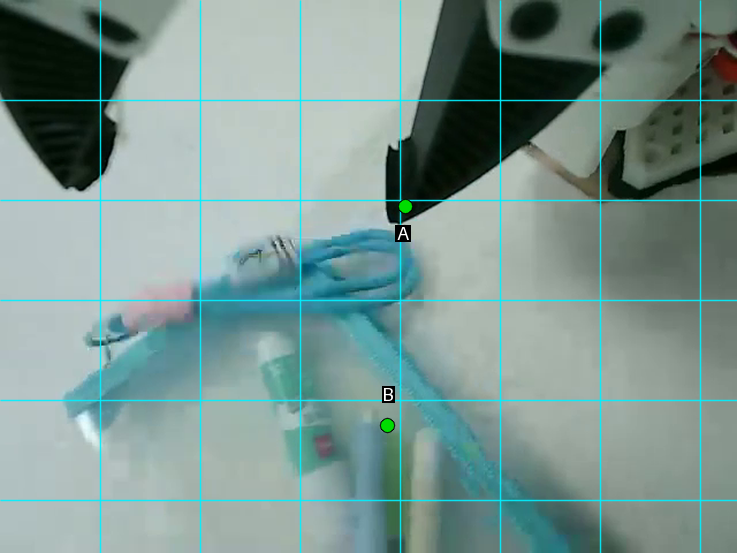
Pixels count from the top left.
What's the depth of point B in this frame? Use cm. Roughly 22.6 centimeters from the viewpoint.
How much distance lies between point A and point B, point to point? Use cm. I'd say 12.8 centimeters.
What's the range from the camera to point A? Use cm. Looks like 12.8 centimeters.
